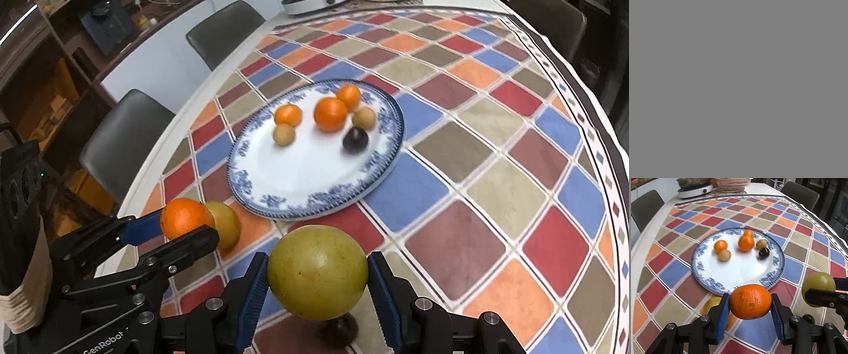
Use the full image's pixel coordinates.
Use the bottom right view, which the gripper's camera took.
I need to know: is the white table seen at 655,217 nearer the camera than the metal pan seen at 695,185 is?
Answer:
yes
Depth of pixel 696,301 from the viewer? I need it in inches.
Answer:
8.3
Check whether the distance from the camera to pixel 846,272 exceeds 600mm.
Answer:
no
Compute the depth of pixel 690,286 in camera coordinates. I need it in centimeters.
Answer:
23.1
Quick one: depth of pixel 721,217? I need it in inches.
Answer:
16.5
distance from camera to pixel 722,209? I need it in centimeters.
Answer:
46.9
